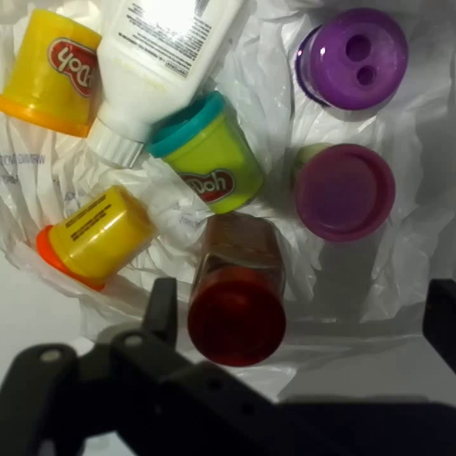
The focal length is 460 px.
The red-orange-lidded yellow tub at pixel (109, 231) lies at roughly 26.5 cm from the camera.
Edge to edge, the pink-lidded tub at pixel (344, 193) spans 5.3 cm.
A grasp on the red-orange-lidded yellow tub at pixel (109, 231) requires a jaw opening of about 4.3 cm.
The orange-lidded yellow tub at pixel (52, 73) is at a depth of 24.0 cm.
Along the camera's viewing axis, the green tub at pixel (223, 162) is 25.1 cm out.
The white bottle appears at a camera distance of 24.2 cm.
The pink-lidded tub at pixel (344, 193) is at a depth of 24.5 cm.
